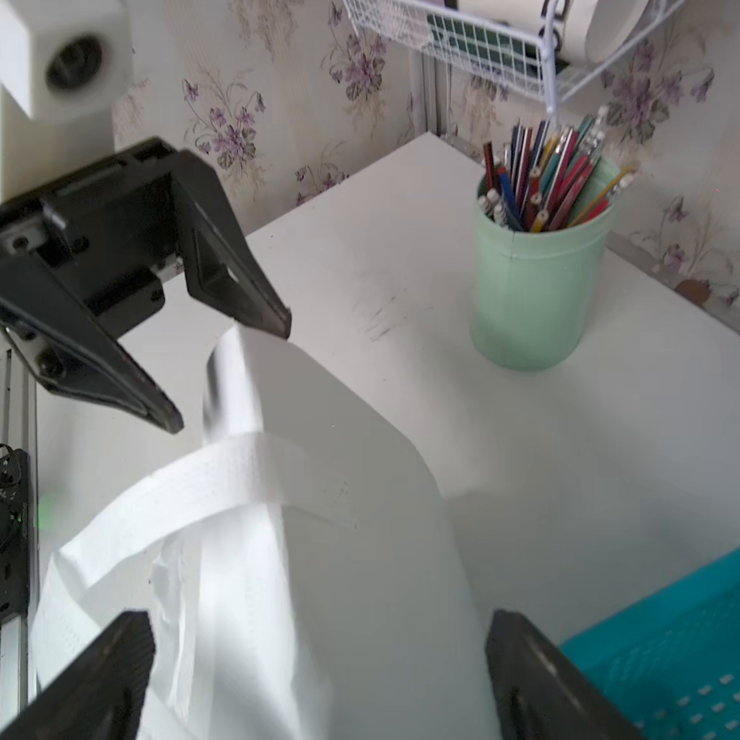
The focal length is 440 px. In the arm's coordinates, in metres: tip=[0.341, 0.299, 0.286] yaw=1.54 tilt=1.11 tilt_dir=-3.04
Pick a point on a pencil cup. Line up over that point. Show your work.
Pencil cup: pixel (538, 269)
Spot straight below the gripper: (415, 700)
Error right in the picture ≈ 0.135 m
Error up in the picture ≈ 0.250 m
Picture right, in the arm's axes = (cos(yaw), sin(yaw)) = (cos(1.54), sin(1.54)) = (0.031, 1.000)
Picture up, in the arm's axes = (-sin(yaw), cos(yaw)) = (-1.000, 0.031)
Move = error right × picture right + error up × picture up = 0.135 × (0.031, 1.000) + 0.250 × (-1.000, 0.031) = (-0.246, 0.143) m
Target = tip + move = (0.341, 0.299) + (-0.246, 0.143) = (0.095, 0.442) m
Length of the move = √((-0.246)² + 0.143²) = 0.285 m
Lined up to begin with (within 0.02 m)? 0.285 ≥ 0.02, so no
